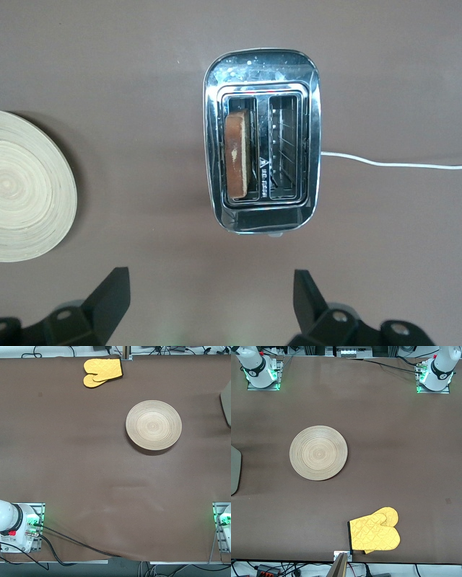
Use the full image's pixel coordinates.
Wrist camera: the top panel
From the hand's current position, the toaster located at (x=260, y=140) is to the right.
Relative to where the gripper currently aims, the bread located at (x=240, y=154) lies 21 mm right and 63 mm up.
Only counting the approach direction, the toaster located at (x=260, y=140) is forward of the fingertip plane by 213 mm.
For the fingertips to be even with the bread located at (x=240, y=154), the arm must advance 161 mm.
